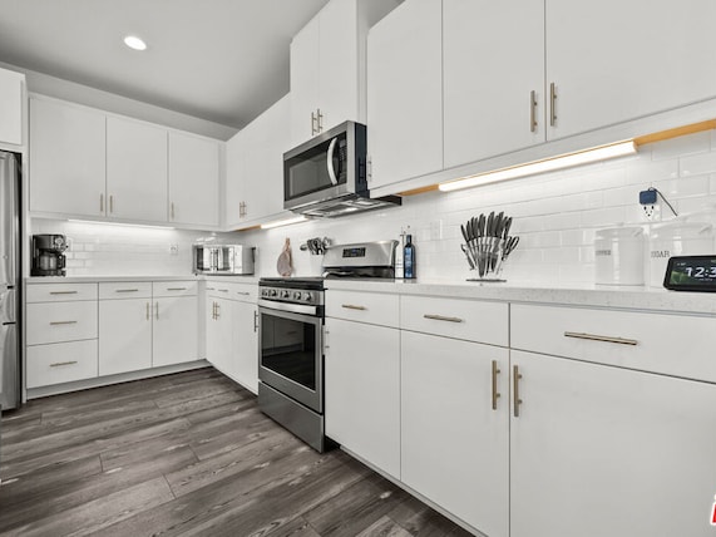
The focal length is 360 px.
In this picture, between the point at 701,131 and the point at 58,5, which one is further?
the point at 58,5

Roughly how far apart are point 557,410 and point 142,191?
3.86 metres

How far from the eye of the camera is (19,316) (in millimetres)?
2842

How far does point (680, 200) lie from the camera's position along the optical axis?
1.24m

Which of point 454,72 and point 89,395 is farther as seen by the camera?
point 89,395

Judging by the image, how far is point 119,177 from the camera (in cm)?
344

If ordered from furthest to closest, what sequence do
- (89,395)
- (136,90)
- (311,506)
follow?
1. (136,90)
2. (89,395)
3. (311,506)

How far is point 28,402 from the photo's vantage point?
9.45 feet

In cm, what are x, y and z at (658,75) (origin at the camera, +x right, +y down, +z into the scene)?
(90, -58, 105)

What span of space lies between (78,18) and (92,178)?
126cm

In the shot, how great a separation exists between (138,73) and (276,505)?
362 centimetres

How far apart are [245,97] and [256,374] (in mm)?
2748

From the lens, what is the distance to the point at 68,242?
3.44m

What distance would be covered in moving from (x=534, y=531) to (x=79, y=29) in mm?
3971

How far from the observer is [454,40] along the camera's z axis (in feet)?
5.24

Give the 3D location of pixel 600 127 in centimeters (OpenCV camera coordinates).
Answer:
(81, -47, 118)

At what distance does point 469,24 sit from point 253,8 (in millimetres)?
1615

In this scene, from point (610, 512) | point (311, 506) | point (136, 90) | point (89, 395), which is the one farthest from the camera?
point (136, 90)

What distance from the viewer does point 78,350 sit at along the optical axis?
3.07m

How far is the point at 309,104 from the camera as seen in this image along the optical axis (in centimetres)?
247

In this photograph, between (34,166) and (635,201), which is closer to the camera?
(635,201)

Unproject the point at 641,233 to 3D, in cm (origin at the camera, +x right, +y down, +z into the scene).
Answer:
(102, -12, 126)

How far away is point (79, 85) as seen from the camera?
11.5ft
